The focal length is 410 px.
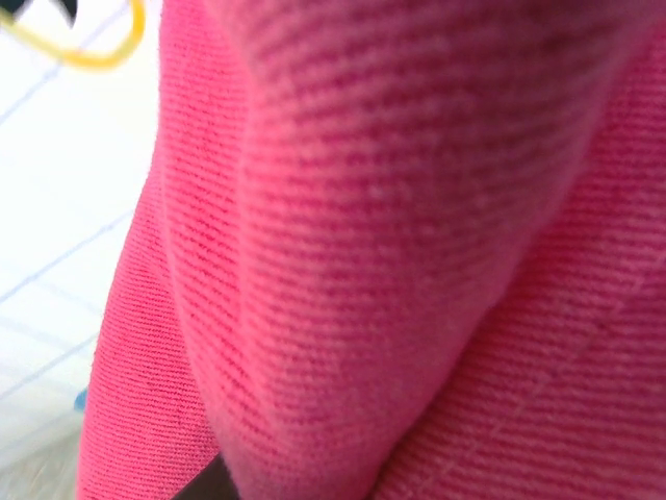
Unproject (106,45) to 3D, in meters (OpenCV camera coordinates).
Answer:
(-0.121, -0.108, 0.212)

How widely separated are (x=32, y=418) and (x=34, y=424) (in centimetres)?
1.6

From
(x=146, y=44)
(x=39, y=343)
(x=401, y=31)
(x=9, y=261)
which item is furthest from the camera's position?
(x=39, y=343)

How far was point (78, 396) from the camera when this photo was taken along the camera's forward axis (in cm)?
44.1

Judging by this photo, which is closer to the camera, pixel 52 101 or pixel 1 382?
pixel 52 101

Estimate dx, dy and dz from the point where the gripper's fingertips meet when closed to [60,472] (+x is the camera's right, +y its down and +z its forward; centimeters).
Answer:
(-31.9, 21.9, 37.0)

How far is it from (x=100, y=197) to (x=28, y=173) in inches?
1.61

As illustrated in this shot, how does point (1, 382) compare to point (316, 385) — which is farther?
point (1, 382)

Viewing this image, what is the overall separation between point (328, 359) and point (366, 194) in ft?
0.083

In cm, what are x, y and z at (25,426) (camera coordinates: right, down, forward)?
(-35.6, 20.0, 46.2)

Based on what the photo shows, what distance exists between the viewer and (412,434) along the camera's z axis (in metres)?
0.074

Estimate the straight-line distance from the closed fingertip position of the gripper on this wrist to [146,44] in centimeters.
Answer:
21.4

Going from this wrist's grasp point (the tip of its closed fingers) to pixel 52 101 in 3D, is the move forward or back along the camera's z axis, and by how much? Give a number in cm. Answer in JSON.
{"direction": "forward", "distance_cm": 13.0}

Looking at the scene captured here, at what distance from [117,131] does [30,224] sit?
100 millimetres

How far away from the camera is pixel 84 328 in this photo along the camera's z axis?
0.366 m

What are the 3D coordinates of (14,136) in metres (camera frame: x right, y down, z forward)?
(-0.188, -0.066, 0.235)

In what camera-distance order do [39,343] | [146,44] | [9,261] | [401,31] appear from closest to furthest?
[401,31]
[146,44]
[9,261]
[39,343]

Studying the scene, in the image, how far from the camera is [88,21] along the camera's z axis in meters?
0.203

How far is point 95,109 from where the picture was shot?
9.17 inches

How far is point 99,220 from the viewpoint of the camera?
287 mm

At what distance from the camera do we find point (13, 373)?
1.279ft

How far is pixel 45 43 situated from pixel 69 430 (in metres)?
0.461

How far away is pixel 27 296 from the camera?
0.324m

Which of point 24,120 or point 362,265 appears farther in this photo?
point 24,120

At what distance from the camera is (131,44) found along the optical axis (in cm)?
21.3

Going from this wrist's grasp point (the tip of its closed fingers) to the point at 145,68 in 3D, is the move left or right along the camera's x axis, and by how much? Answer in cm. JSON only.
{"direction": "left", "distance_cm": 10.8}
